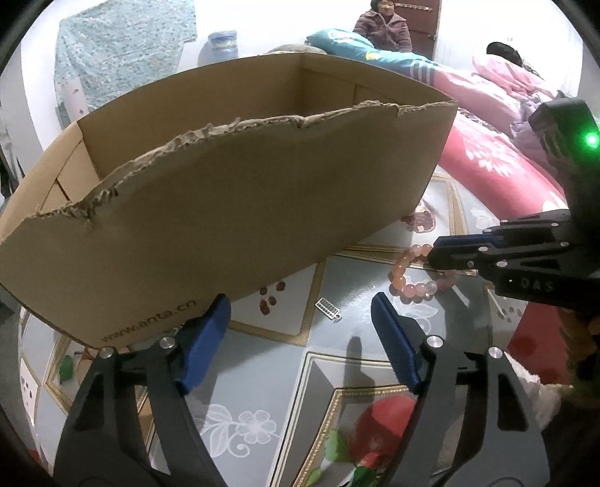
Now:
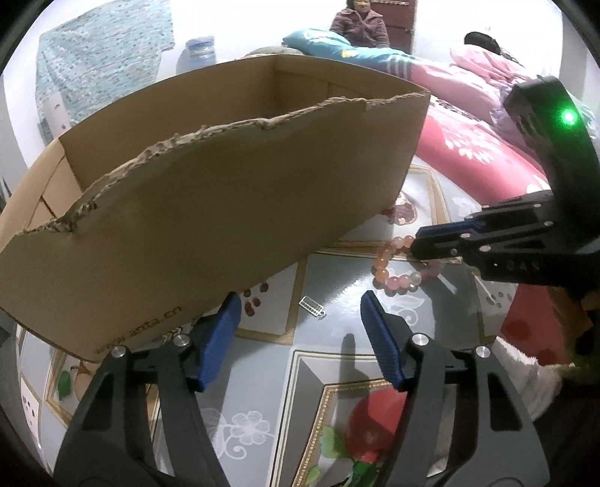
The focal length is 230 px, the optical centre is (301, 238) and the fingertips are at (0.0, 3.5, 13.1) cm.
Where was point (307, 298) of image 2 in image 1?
[323, 300]
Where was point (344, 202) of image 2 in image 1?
[368, 205]
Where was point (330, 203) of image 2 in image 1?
[355, 206]
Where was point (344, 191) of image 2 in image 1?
[370, 194]
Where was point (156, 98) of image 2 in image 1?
[173, 90]
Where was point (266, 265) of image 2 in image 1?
[283, 264]
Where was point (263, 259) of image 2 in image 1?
[283, 258]
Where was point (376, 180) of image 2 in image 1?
[401, 186]
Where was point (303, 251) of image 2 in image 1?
[322, 253]
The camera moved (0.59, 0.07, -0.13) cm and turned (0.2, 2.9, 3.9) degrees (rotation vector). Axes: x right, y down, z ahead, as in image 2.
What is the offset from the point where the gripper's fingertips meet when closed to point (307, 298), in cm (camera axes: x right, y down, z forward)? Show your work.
Match in image 1: (323, 300)
Lens distortion: small
With the camera's turn undone = (323, 300) rotated by (-0.2, -2.9, -3.9) degrees = (315, 299)
Shift in x = 315 - 307 = 8 px, too small to triangulate
Estimated depth ≈ 14.5 cm
Right of the camera = (x - centre x) × depth / focal length = (307 - 301) × 14.5 / 230 = 0.4 cm
Down from the camera = (y - centre y) × depth / focal length = (298 - 238) × 14.5 / 230 = 3.8 cm
Offset = (right, down, depth) - fingertips = (0.4, 3.8, 14.5) - (0.0, 3.5, 13.1) = (0.4, 0.3, 1.4) cm
Between the fingers? maybe
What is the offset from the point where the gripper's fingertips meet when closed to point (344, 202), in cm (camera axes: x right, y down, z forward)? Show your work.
Match in image 1: (368, 205)
Lens distortion: small
With the camera's turn undone = (368, 205) rotated by (-0.2, -2.9, -3.9) degrees = (353, 202)
Shift in x = 353 - 344 = 9 px, too small to triangulate
Estimated depth ≈ 14.6 cm
Right of the camera = (x - centre x) × depth / focal length = (344 - 301) × 14.6 / 230 = 2.7 cm
Down from the camera = (y - centre y) × depth / focal length = (202 - 238) × 14.6 / 230 = -2.3 cm
Offset = (right, down, depth) - fingertips = (2.7, -2.3, 14.6) - (0.0, 3.5, 13.1) = (2.7, -5.8, 1.5) cm
Between the fingers? no
